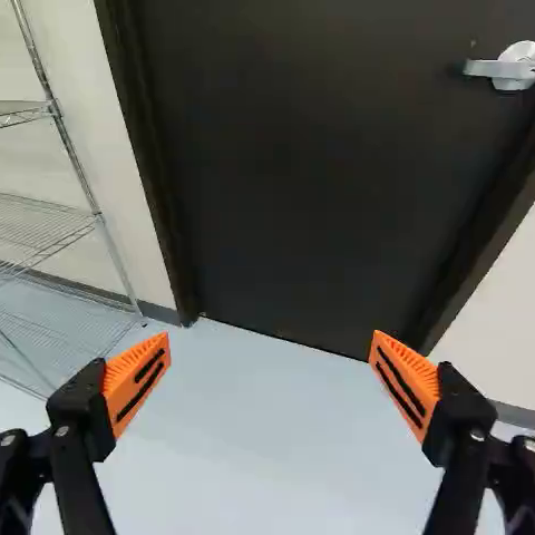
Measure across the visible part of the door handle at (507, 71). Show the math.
Real size: about 7.4 cm
Edge pixels: (500, 52), (514, 90)
Apparent size = sqrt((514 - 500)^2 + (90 - 52)^2) = 40 px
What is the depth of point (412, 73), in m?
0.540
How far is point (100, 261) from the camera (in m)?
1.161
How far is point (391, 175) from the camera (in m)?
0.668
